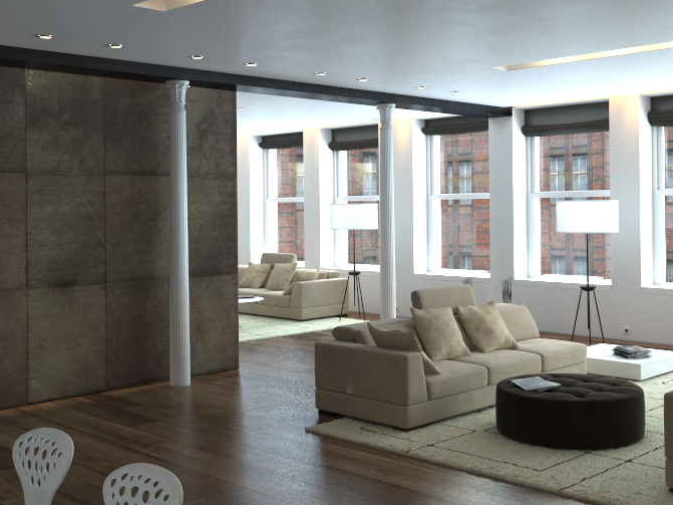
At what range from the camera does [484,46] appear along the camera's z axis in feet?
23.9

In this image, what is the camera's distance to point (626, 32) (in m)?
6.74

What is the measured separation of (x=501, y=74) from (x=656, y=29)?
2.37m

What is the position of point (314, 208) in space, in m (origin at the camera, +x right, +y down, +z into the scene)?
(-0.37, -0.74, 14.87)

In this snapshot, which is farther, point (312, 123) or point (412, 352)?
point (312, 123)

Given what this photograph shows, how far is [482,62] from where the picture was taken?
8118 mm

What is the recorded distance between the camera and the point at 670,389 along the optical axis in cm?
801

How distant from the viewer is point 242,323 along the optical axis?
12881mm

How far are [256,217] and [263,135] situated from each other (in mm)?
1501

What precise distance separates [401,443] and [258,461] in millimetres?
1030

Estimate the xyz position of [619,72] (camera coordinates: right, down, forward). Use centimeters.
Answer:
(284, -180, 881)

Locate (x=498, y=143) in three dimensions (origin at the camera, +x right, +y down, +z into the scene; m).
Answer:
(2.24, -1.50, 12.15)

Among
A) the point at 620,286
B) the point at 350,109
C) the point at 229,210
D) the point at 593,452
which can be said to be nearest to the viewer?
the point at 593,452

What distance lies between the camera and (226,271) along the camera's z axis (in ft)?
30.2

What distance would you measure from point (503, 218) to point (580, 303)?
1.59 metres

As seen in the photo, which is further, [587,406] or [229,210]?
[229,210]

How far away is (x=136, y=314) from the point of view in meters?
8.49

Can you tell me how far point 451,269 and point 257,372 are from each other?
16.0 ft

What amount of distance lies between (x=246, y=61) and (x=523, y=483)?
14.6 feet

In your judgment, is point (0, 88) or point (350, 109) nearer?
point (0, 88)

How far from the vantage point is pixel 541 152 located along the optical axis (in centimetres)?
1211

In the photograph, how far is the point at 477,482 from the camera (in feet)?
18.0

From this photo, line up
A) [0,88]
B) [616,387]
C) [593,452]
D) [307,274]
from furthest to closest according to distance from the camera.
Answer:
[307,274], [0,88], [616,387], [593,452]
